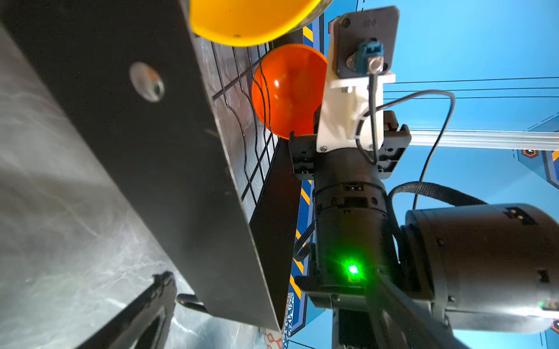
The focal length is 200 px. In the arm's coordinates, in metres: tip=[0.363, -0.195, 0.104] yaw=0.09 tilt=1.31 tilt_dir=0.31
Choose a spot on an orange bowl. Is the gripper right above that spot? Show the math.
Orange bowl: pixel (293, 66)
Spot straight below the gripper: (243, 278)
Offset right in the image ≈ 0.183 m
Offset up in the image ≈ 0.130 m
Image right, in the arm's axes = (cos(yaw), sin(yaw)) = (cos(0.09), sin(0.09)) = (0.996, 0.090)
Image up, in the arm's axes = (-sin(yaw), cos(yaw)) = (-0.090, 0.996)
Move = offset right × image right + offset up × image up = 0.183 × (0.996, 0.090) + 0.130 × (-0.090, 0.996) = (0.171, 0.146) m
Target = tip + move = (0.363, -0.195) + (0.171, 0.146) = (0.534, -0.049) m
Distance to move = √(0.171² + 0.146²) = 0.225 m
Lined up (within 0.02 m)? 0.225 ≥ 0.02, so no
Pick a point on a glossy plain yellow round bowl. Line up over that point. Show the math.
Glossy plain yellow round bowl: pixel (231, 22)
Spot straight below the gripper: (243, 278)
Offset right in the image ≈ 0.029 m, ignoring height (the point only appears left of the landing spot because of the viewpoint)
Offset up in the image ≈ 0.117 m
Image right, in the arm's axes = (cos(yaw), sin(yaw)) = (cos(0.09), sin(0.09)) = (0.996, 0.090)
Image up, in the arm's axes = (-sin(yaw), cos(yaw)) = (-0.090, 0.996)
Move = offset right × image right + offset up × image up = 0.029 × (0.996, 0.090) + 0.117 × (-0.090, 0.996) = (0.018, 0.119) m
Target = tip + move = (0.363, -0.195) + (0.018, 0.119) = (0.381, -0.076) m
Distance to move = √(0.018² + 0.119²) = 0.120 m
Lined up to begin with (within 0.02 m)? 0.120 ≥ 0.02, so no
